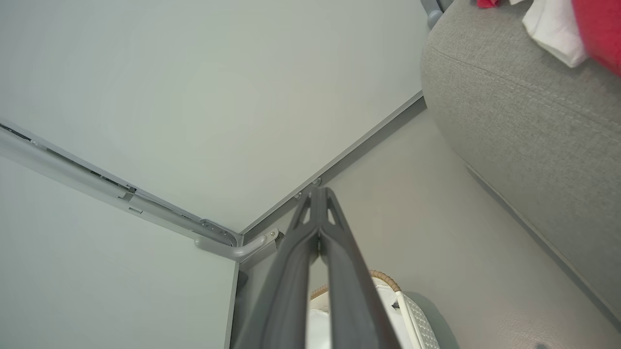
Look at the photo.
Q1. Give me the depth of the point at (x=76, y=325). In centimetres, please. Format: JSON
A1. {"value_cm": 45.7}

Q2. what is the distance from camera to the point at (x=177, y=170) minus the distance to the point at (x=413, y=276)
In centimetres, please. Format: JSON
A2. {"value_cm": 25.5}

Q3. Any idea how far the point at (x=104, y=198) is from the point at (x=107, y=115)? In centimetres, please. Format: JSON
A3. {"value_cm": 22.6}

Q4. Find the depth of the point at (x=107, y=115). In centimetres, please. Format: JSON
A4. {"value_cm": 60.8}

